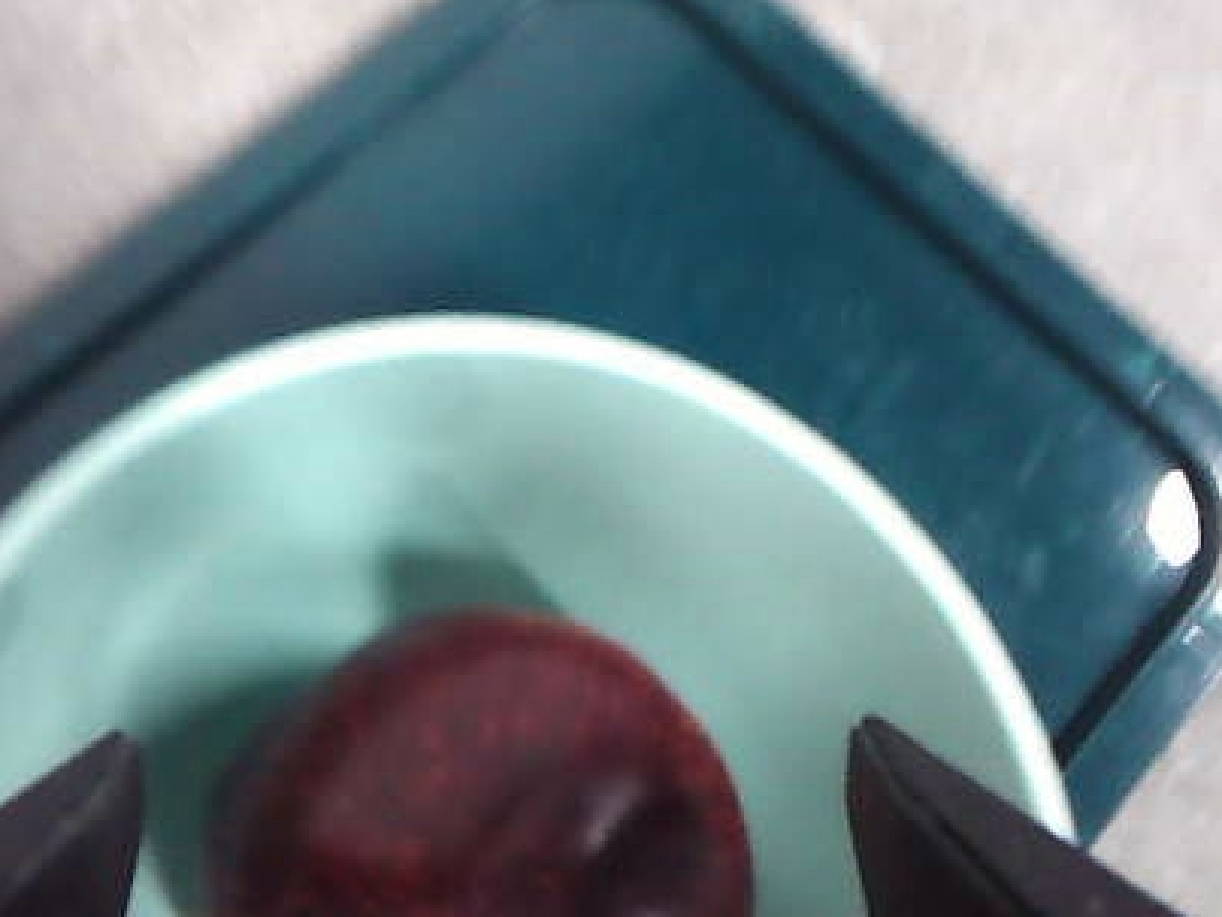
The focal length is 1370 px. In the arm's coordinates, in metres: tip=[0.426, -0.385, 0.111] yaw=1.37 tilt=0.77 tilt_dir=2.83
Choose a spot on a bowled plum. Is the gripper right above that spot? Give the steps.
Bowled plum: at (479, 882)
Spot straight below the gripper: (494, 792)
Offset right in the image ~ -0.001 m
Offset up in the image ~ -0.008 m
Image right, in the arm's axes = (cos(yaw), sin(yaw)) = (cos(1.37), sin(1.37)) = (0.199, 0.980)
Image up, in the arm's axes = (-sin(yaw), cos(yaw)) = (-0.980, 0.199)
Move = offset right * image right + offset up * image up = -0.001 * (0.199, 0.980) + (-0.008) * (-0.980, 0.199) = (0.008, -0.003) m
Goal = tip + move = (0.426, -0.385) + (0.008, -0.003) = (0.434, -0.388) m
Distance to move = sqrt(0.008**2 + (-0.003)**2) = 0.009 m
Lined up (within 0.02 m)? 0.009 < 0.02, so yes
